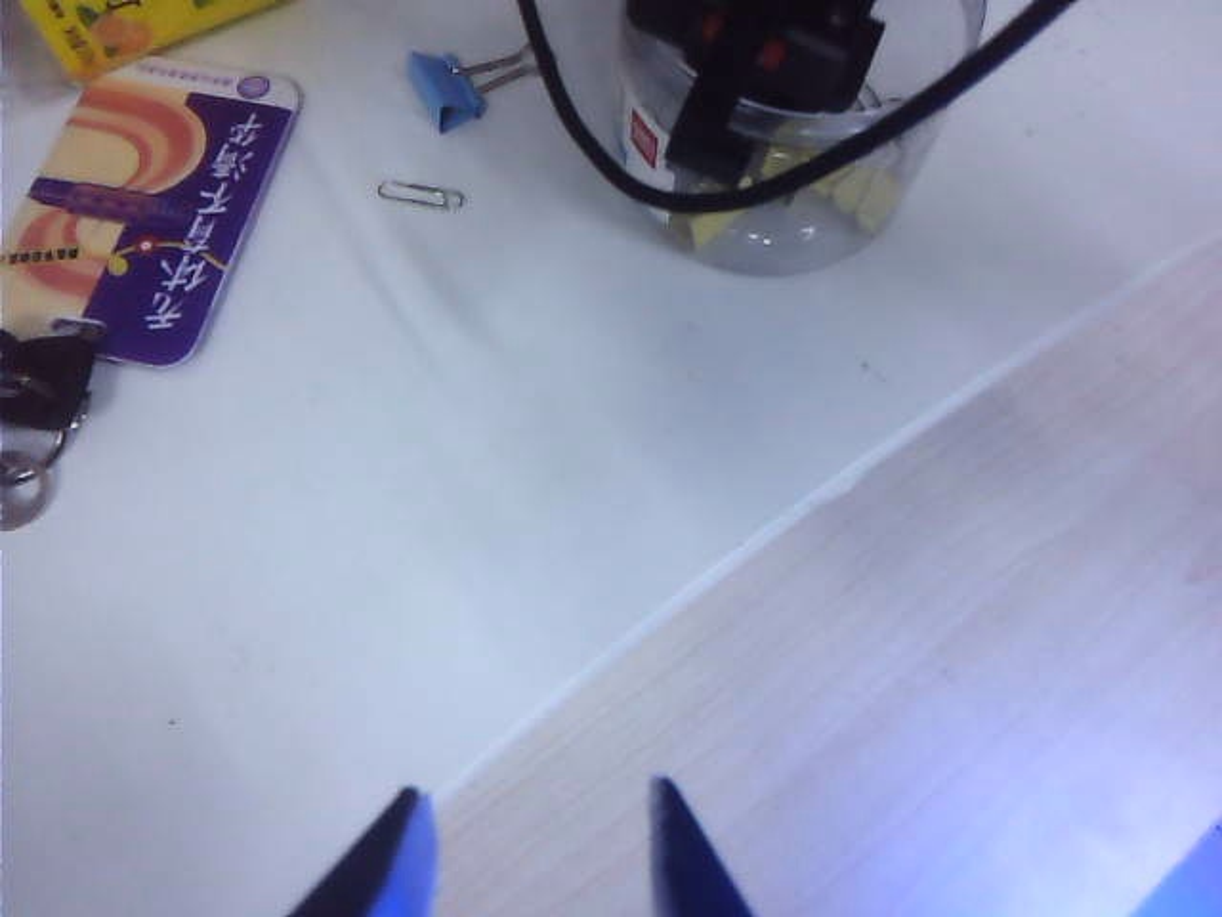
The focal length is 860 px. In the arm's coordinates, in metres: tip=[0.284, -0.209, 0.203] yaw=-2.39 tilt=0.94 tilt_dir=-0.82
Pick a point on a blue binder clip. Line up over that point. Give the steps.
Blue binder clip: at (447, 90)
Spot straight below the gripper: (587, 846)
Offset right in the picture ≈ -0.053 m
Offset up in the picture ≈ 0.226 m
Picture right, in the arm's axes = (cos(yaw), sin(yaw)) = (cos(-2.39), sin(-2.39)) = (-0.731, -0.683)
Picture up, in the arm's axes = (-sin(yaw), cos(yaw)) = (0.683, -0.731)
Move = offset right * picture right + offset up * picture up = -0.053 * (-0.731, -0.683) + 0.226 * (0.683, -0.731) = (0.193, -0.129) m
New position = tip + move = (0.284, -0.209) + (0.193, -0.129) = (0.477, -0.338) m
Length of the move = sqrt(0.193^2 + (-0.129)^2) = 0.232 m
Lined up to begin with (within 0.02 m)? 0.232 >= 0.02, so no
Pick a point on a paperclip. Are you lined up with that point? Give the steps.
Paperclip: at (405, 191)
Spot straight below the gripper: (587, 846)
Offset right in the picture ≈ -0.065 m
Offset up in the picture ≈ 0.192 m
Picture right, in the arm's axes = (cos(yaw), sin(yaw)) = (cos(-2.39), sin(-2.39)) = (-0.731, -0.683)
Picture up, in the arm's axes = (-sin(yaw), cos(yaw)) = (0.683, -0.731)
Move = offset right * picture right + offset up * picture up = -0.065 * (-0.731, -0.683) + 0.192 * (0.683, -0.731) = (0.179, -0.096) m
New position = tip + move = (0.284, -0.209) + (0.179, -0.096) = (0.463, -0.305) m
Length of the move = sqrt(0.179^2 + (-0.096)^2) = 0.203 m
Lined up (within 0.02 m)? 0.203 >= 0.02, so no
